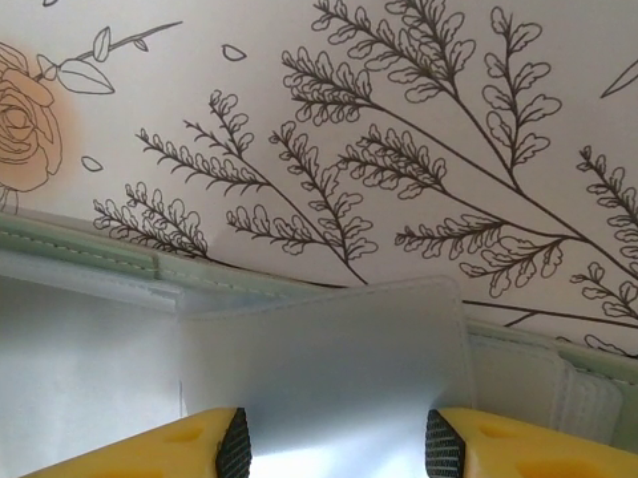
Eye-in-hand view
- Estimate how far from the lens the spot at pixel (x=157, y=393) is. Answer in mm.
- 109 millimetres
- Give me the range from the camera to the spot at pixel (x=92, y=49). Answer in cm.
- 9.3 centimetres
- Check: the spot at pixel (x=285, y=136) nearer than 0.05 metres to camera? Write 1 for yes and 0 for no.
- 0
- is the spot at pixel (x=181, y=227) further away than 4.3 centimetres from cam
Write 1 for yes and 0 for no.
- 1
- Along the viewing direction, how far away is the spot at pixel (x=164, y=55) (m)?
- 0.089 metres
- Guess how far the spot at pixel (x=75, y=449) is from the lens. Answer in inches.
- 4.8 inches
